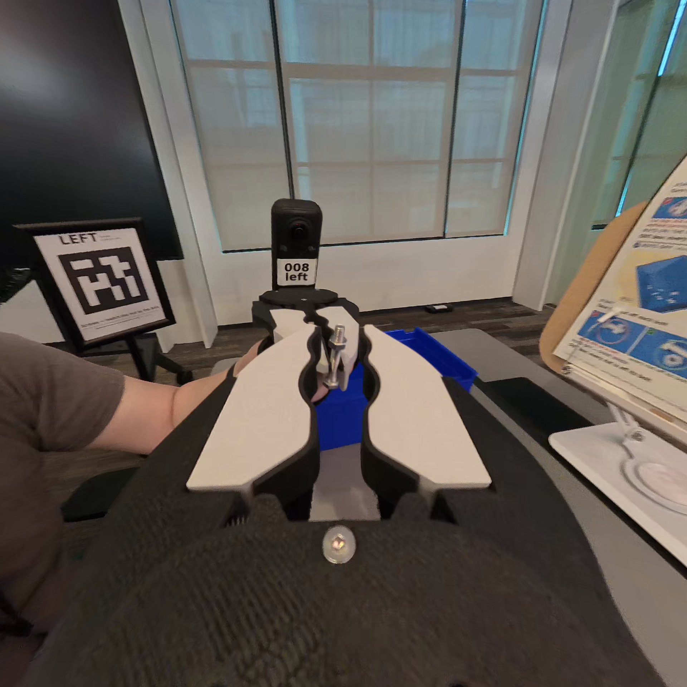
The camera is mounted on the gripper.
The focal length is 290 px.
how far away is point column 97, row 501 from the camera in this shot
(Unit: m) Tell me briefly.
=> About 0.52 metres from the camera.
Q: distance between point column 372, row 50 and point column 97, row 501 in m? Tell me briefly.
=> Around 3.32 metres.
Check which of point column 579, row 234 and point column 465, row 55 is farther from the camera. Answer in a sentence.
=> Point column 579, row 234 sits farther back.
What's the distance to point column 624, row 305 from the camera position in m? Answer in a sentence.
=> It's about 0.35 metres away.
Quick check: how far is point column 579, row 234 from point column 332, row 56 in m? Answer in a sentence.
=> I'd say 2.82 metres.
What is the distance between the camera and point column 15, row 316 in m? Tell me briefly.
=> 2.35 metres from the camera.
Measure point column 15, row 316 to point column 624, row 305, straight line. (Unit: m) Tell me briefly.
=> roughly 3.63 metres
